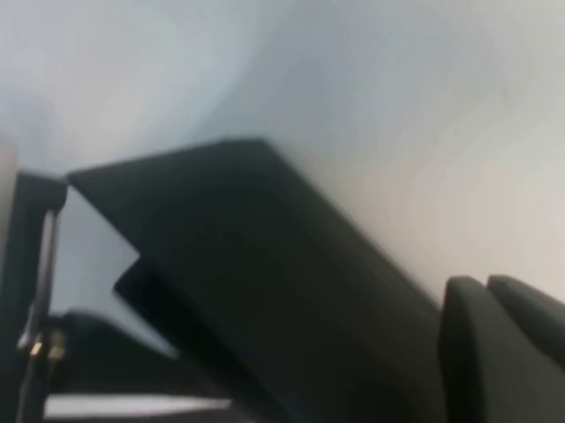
how far away is the point at 463,400 from the camera in this shot
(in metres)

0.08 m

What's the depth to the point at 462,209? (in metres)

0.18 m

Depth-wise, which is further back, the point at 76,42 or the point at 538,170?

the point at 76,42

Verify: the point at 99,251 has smaller depth from the camera than the point at 392,181. (yes/no)

no

